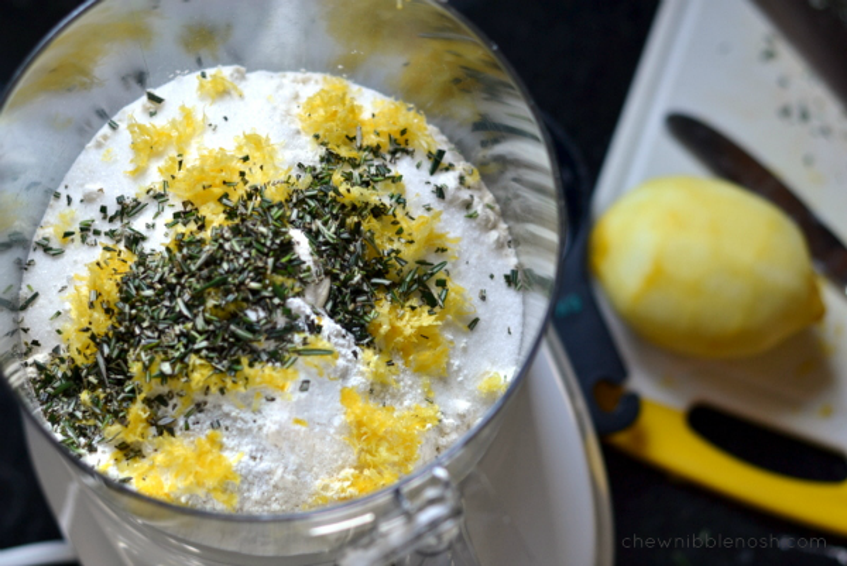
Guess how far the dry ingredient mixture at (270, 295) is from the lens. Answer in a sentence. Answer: From where the picture was taken, the dry ingredient mixture at (270, 295) is about 33.4 cm away.
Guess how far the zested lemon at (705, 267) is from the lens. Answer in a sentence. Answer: From where the picture was taken, the zested lemon at (705, 267) is about 42.9 cm away.
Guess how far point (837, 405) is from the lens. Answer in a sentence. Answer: From where the picture was taken, point (837, 405) is about 46.6 cm away.
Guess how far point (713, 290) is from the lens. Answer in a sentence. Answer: From where the picture was taken, point (713, 290) is about 43.0 cm away.
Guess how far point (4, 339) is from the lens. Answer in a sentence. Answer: From where the picture was taken, point (4, 339) is about 35.3 cm away.
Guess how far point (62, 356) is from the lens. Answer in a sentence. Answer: From where the picture was taken, point (62, 356) is about 34.7 cm away.
